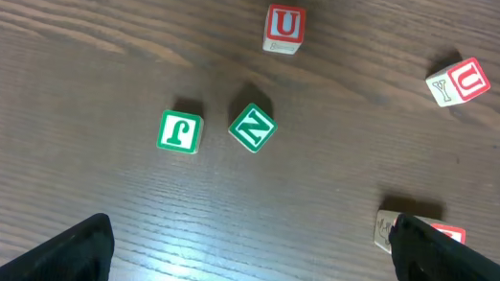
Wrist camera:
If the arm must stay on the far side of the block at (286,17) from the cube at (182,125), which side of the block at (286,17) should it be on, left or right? right
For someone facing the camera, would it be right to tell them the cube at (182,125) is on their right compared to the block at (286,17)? yes
